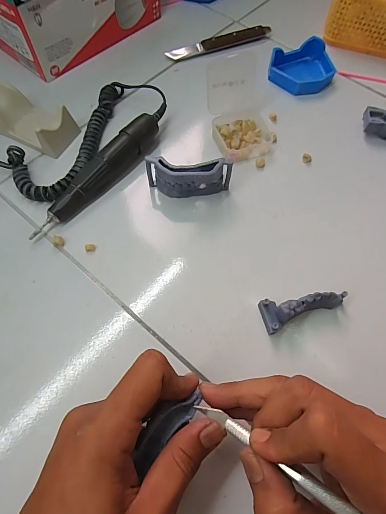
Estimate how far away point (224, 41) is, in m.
0.421
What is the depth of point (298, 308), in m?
0.260
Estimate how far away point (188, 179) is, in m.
0.303
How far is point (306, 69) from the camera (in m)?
0.392
